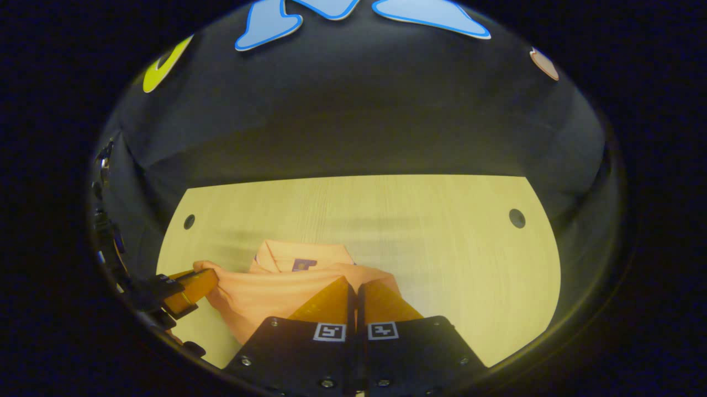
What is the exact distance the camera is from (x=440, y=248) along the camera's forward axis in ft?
0.93

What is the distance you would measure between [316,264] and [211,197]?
430 mm

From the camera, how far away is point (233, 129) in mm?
272

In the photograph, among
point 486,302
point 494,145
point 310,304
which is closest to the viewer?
point 310,304

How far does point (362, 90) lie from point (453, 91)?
15.1 centimetres

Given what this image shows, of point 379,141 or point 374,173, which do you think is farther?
point 374,173

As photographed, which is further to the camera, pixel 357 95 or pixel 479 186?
pixel 479 186

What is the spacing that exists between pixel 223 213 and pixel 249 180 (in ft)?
0.42

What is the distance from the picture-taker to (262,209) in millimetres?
374

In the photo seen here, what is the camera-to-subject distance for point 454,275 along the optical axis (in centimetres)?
24.5

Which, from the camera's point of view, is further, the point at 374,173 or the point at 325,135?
the point at 374,173

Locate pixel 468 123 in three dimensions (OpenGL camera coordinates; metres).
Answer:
(0.216, 0.172, -0.252)

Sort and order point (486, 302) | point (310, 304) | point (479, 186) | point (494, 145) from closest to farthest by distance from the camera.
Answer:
point (310, 304), point (486, 302), point (494, 145), point (479, 186)

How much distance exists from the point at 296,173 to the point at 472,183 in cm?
43.7

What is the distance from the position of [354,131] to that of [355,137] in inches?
0.56

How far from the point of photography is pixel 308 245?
307 millimetres

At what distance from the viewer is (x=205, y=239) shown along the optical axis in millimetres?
324

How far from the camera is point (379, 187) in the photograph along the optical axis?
0.39 m

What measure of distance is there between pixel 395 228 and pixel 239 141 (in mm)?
382

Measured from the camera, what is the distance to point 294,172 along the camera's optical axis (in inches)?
15.96

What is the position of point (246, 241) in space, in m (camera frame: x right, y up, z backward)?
(-0.233, -0.093, -0.322)

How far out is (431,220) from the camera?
0.32 metres

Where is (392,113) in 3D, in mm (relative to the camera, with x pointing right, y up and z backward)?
(64, 171, -258)
